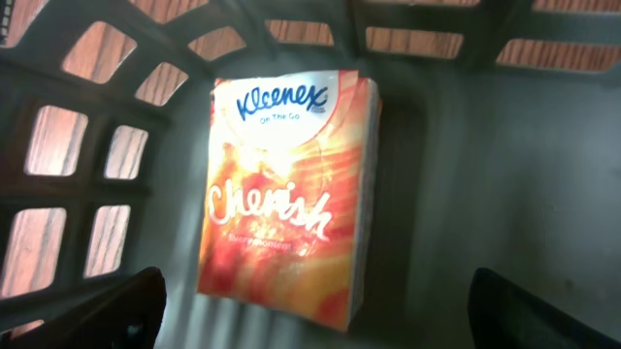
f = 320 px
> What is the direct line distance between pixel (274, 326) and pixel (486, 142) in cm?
10.7
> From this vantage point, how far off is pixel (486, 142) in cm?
11.0
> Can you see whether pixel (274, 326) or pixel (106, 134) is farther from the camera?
pixel (274, 326)
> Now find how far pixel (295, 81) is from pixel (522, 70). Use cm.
7.8
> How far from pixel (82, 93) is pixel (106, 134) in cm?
1.6
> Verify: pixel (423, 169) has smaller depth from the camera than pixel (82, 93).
Nope.
